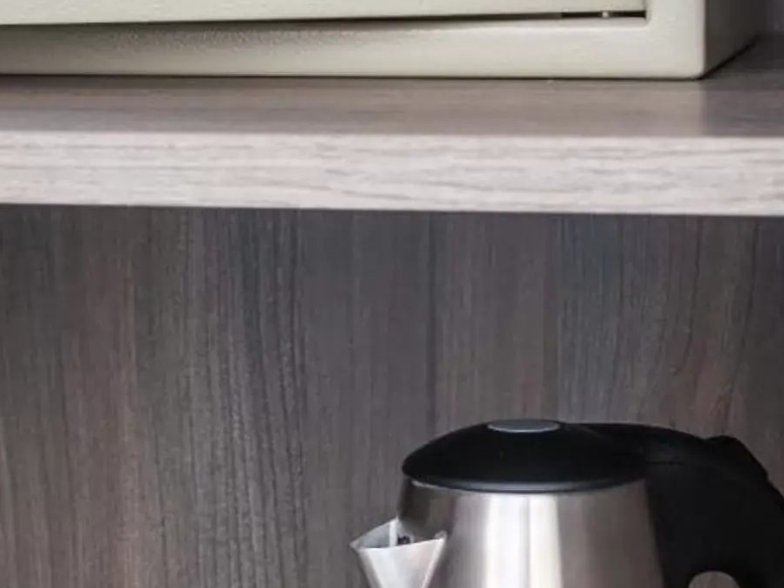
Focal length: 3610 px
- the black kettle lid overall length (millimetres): 68
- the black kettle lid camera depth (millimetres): 1070
